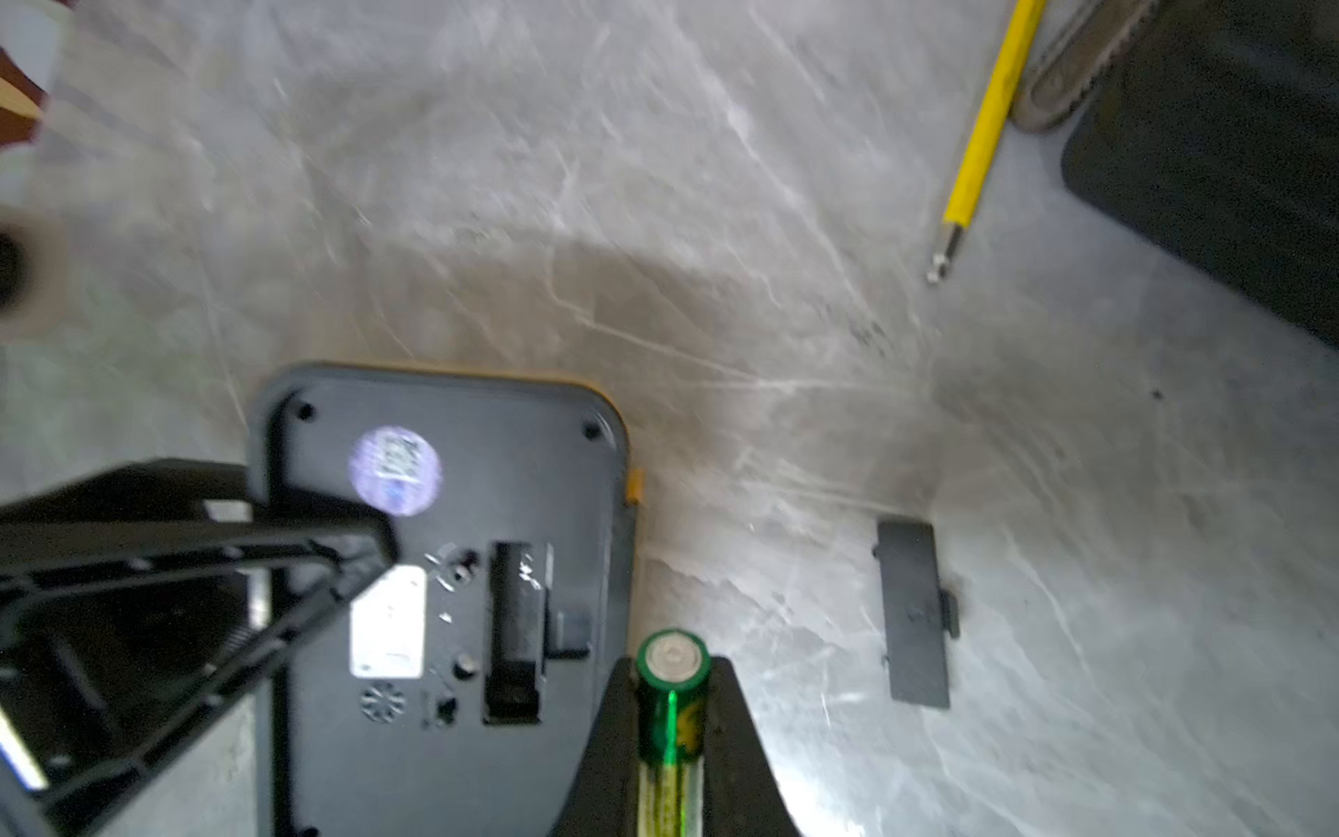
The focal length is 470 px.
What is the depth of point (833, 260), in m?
0.178
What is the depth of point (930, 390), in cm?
16.5
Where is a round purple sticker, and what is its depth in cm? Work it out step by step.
Pixel: (392, 463)
Endpoints: (378, 509), (414, 432)
Span in the image = sqrt((414 - 378)**2 + (509 - 432)**2) = 85 px
Physical span ~ 2.3 cm
Distance = focal length * physical span / span in the image = 470 * 2.3 / 85 = 12.7 cm
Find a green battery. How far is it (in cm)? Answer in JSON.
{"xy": [671, 658], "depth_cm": 8.6}
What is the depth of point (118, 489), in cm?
14.2
